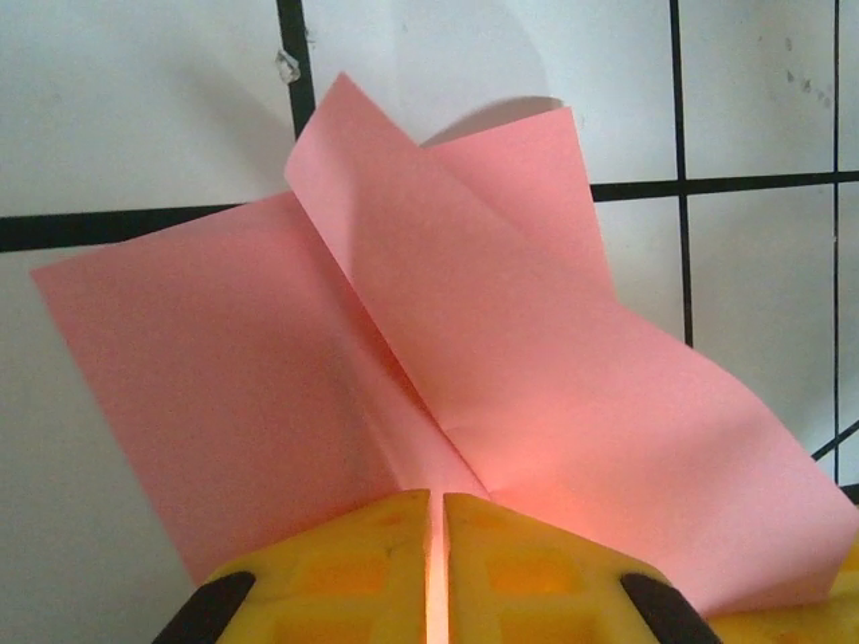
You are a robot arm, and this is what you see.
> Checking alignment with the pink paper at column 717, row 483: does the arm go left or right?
Right!
